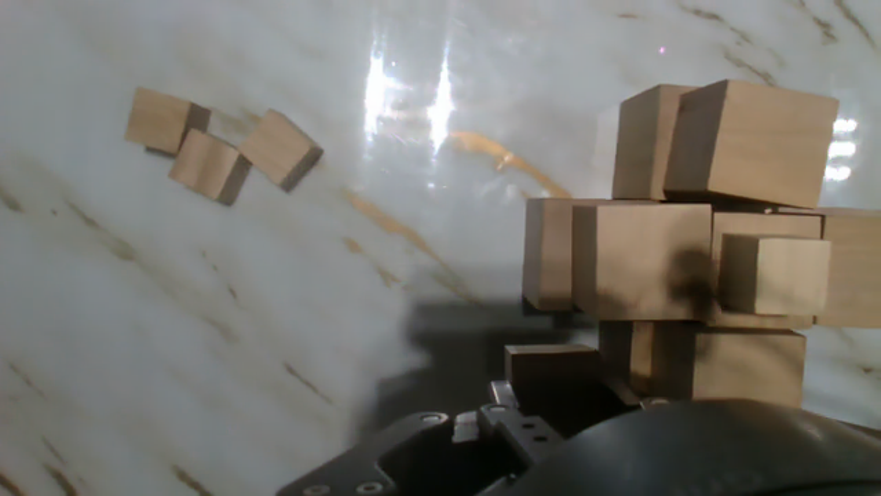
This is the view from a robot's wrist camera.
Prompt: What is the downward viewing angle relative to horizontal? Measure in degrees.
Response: 85 degrees

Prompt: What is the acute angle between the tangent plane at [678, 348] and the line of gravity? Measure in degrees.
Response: 2 degrees

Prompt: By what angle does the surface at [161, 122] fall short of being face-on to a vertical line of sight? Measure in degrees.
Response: 4 degrees

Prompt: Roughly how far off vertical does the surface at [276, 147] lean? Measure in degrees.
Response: 89 degrees

